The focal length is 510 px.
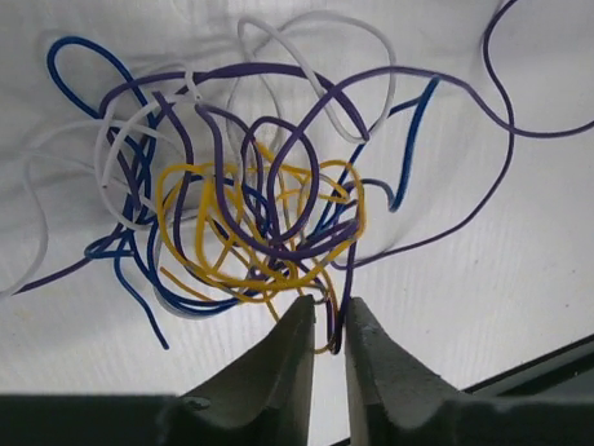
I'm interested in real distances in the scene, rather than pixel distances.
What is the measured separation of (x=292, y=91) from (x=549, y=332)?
9.59 inches

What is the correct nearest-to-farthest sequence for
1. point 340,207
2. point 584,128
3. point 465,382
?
point 340,207, point 584,128, point 465,382

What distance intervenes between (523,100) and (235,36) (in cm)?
12.3

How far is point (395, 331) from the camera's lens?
9.64 inches

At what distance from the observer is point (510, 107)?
0.202 metres

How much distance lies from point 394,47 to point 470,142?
0.057 m

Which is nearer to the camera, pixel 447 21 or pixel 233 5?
pixel 233 5

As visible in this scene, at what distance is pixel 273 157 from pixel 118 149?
0.159 ft

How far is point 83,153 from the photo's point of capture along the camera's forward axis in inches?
5.85

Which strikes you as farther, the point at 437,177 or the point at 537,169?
the point at 537,169

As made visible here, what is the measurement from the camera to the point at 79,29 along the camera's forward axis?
133 millimetres

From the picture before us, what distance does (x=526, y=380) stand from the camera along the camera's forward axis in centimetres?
32.7

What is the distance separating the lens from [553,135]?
0.219 meters

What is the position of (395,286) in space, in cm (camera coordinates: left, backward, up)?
(-4.5, -22.8, -2.9)

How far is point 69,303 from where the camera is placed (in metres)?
0.169

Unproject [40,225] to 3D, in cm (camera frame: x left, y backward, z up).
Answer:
(7.5, -15.4, -0.1)

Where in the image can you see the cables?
(247, 221)

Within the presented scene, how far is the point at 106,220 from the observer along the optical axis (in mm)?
161
